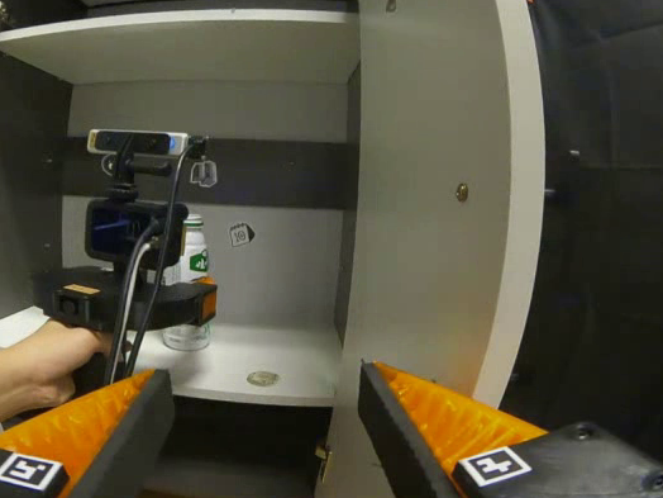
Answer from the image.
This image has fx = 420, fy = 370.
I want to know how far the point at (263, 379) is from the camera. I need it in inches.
17.9 inches
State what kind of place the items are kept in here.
An open cabinet with shelves
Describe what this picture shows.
A hand holds a black gripper device with a camera mounted on it near a white and green bottle inside an open cabinet, with two orange and black gripper fingers in the foreground.
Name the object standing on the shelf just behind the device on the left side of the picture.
It is a white bottle with green markings.
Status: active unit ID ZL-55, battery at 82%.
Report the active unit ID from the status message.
The active unit ID is ZL-55.
